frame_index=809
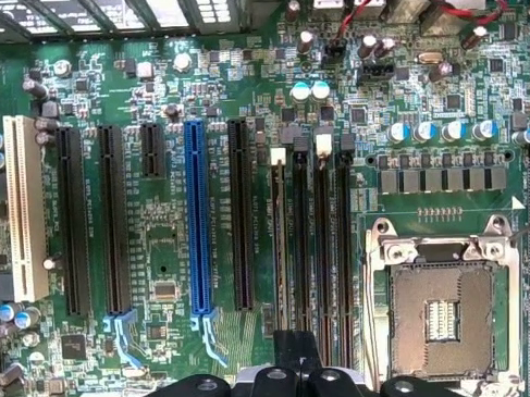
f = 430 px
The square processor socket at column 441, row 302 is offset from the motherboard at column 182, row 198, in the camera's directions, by 13 centimetres right, 5 centimetres down and 0 centimetres back.
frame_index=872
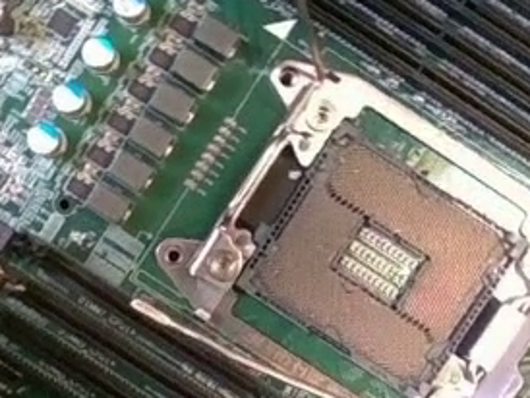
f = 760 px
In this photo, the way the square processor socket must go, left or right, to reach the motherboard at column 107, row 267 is left.
